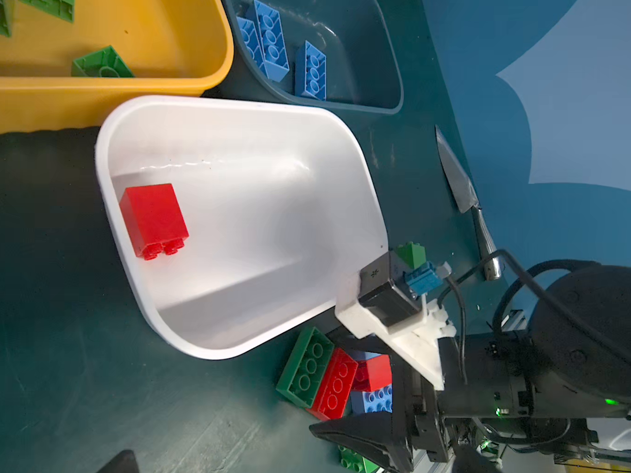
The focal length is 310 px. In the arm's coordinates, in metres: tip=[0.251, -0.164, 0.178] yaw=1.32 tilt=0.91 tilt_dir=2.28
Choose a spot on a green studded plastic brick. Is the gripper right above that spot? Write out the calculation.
Green studded plastic brick: at (312, 353)
Going straight down, the gripper lands at: (153, 404)
Gap right in the image ≈ 0.135 m
Gap up in the image ≈ 0.034 m
Image right, in the arm's axes = (cos(yaw), sin(yaw)) = (cos(1.32), sin(1.32)) = (0.248, 0.969)
Image up, in the arm's axes = (-sin(yaw), cos(yaw)) = (-0.969, 0.248)
Move = gap right × image right + gap up × image up = 0.135 × (0.248, 0.969) + 0.034 × (-0.969, 0.248) = (0.001, 0.139) m
Goal = tip + move = (0.251, -0.164) + (0.001, 0.139) = (0.252, -0.025) m
Length of the move = √(0.001² + 0.139²) = 0.139 m
Lined up (within 0.02 m)? 0.139 ≥ 0.02, so no
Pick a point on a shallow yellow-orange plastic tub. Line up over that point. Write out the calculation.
Shallow yellow-orange plastic tub: at (12, 89)
Going straight down, the gripper lands at: (153, 404)
Gap right in the image ≈ -0.094 m
Gap up in the image ≈ 0.149 m
Image right, in the arm's axes = (cos(yaw), sin(yaw)) = (cos(1.32), sin(1.32)) = (0.248, 0.969)
Image up, in the arm's axes = (-sin(yaw), cos(yaw)) = (-0.969, 0.248)
Move = gap right × image right + gap up × image up = -0.094 × (0.248, 0.969) + 0.149 × (-0.969, 0.248) = (-0.168, -0.054) m
Goal = tip + move = (0.251, -0.164) + (-0.168, -0.054) = (0.083, -0.218) m
Length of the move = √((-0.168)² + (-0.054)²) = 0.176 m
Lined up before moving (within 0.02 m)? 0.176 ≥ 0.02, so no
